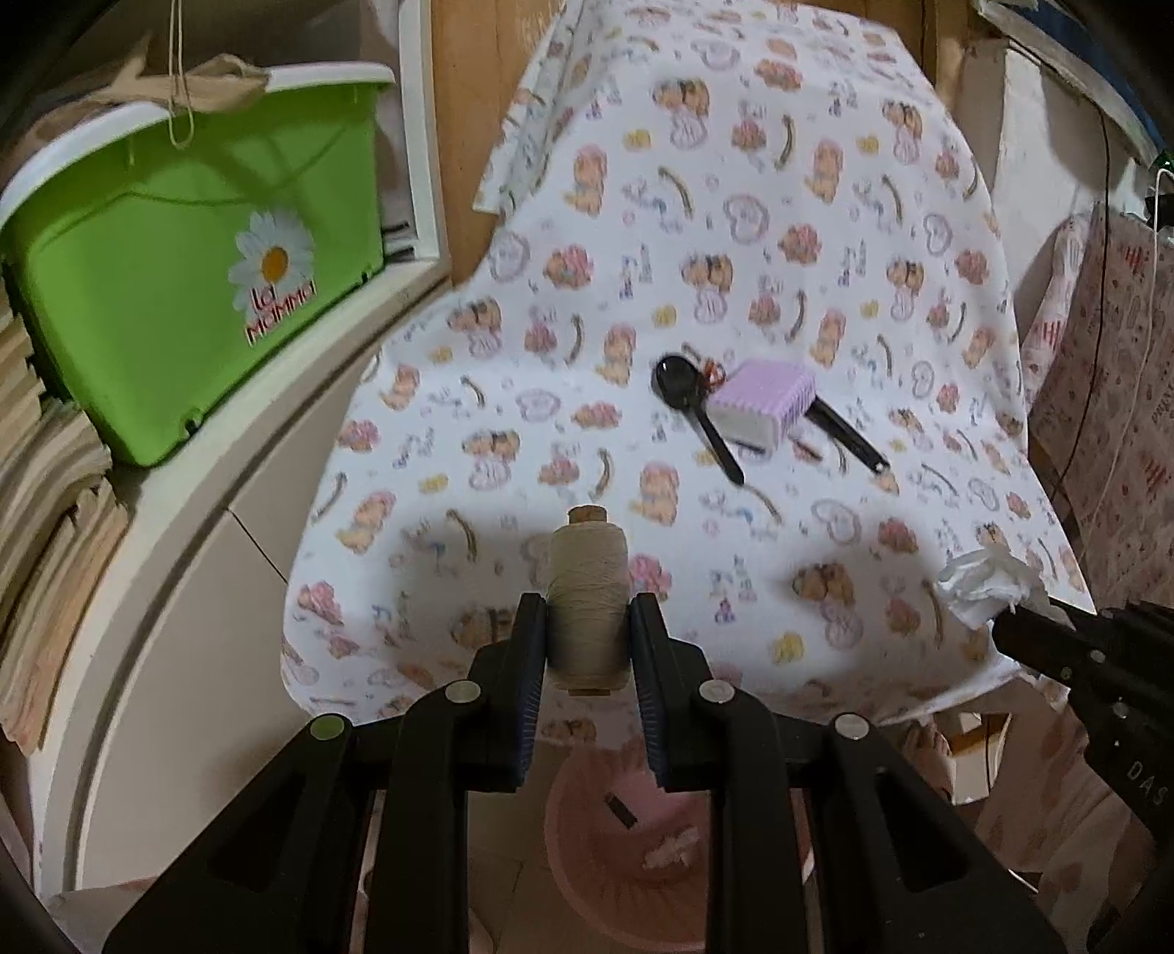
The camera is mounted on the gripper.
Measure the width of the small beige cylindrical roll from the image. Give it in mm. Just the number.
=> 21
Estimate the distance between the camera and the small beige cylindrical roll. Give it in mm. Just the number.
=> 117
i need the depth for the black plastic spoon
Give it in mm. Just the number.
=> 304
